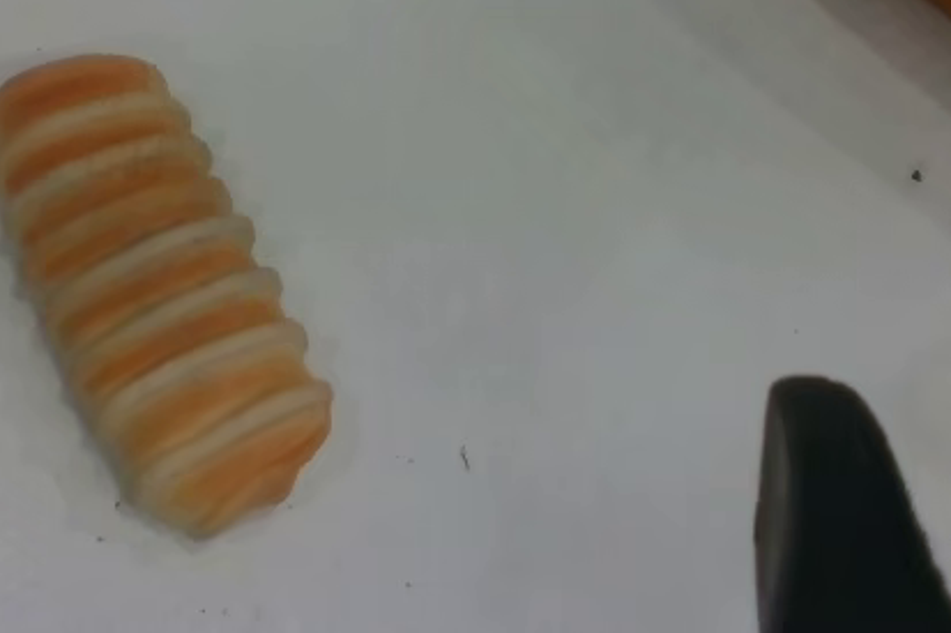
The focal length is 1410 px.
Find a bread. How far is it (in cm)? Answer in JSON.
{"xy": [178, 348], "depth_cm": 38.3}
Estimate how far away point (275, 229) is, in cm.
45.0
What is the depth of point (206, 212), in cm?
40.4
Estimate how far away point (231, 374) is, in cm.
38.3
